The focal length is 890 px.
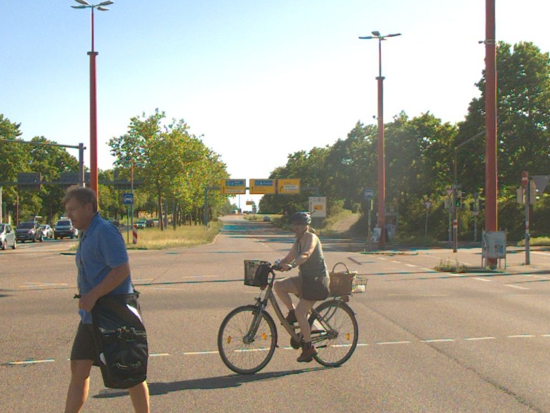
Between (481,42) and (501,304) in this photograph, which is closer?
(501,304)

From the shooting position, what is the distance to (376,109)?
55.6m

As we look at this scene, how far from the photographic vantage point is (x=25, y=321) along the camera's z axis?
13812mm

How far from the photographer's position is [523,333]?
13106 mm

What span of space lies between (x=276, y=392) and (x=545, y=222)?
63.5m

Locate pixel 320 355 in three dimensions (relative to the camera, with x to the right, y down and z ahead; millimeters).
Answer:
(498, 1545, 9743)

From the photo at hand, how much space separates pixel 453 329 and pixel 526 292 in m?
7.19

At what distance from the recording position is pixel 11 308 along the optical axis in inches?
623

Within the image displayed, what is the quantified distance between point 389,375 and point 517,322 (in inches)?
229

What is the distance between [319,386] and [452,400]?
4.52ft

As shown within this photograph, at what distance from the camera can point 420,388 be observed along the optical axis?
28.6ft

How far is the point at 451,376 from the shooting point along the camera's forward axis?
942cm

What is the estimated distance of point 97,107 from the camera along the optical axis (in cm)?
4759

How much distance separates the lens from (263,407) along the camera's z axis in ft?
25.2

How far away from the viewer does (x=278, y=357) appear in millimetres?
9754

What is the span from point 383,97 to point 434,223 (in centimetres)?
2541

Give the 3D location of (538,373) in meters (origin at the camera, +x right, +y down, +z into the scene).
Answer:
(2.83, 1.71, 9.74)

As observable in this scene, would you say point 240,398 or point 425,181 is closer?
point 240,398

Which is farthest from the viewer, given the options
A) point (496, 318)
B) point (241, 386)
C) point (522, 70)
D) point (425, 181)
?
point (425, 181)

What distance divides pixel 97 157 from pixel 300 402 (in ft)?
134

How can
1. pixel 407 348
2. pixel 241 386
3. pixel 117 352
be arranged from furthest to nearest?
pixel 407 348
pixel 241 386
pixel 117 352

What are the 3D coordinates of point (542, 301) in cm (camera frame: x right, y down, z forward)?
(551, 186, 1865)
